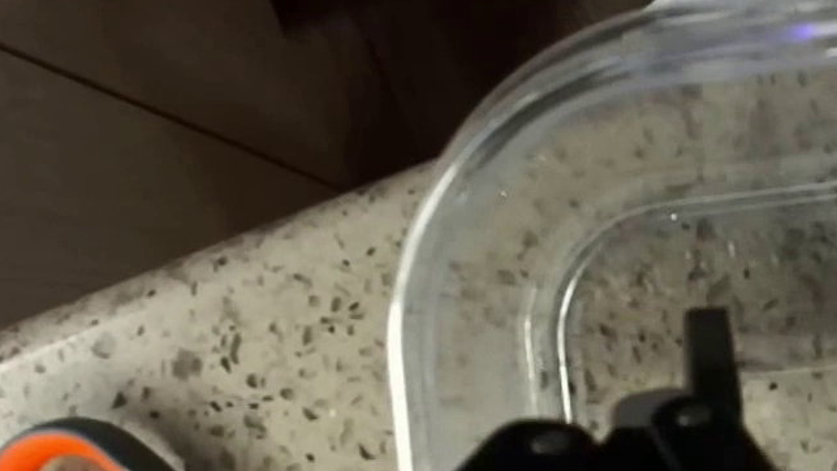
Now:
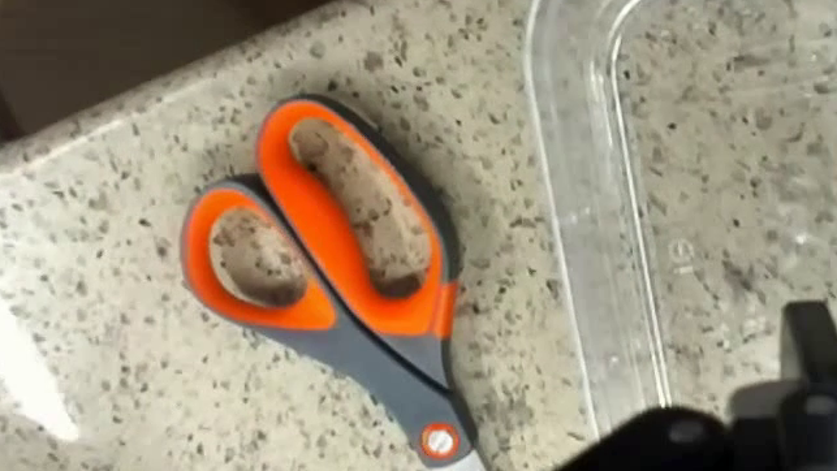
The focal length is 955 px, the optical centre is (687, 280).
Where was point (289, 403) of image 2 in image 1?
out of view
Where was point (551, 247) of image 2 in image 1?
out of view
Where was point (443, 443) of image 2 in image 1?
out of view
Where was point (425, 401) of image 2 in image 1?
out of view
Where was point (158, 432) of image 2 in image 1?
out of view
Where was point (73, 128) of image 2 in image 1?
out of view
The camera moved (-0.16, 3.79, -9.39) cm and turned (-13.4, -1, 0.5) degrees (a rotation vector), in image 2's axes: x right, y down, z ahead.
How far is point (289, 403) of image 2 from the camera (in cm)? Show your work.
Same point in image 1: out of view, so can't triangulate
Estimated depth ≈ 29.5 cm
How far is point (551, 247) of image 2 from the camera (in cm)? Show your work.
Same point in image 1: out of view, so can't triangulate
Estimated depth ≈ 29.0 cm
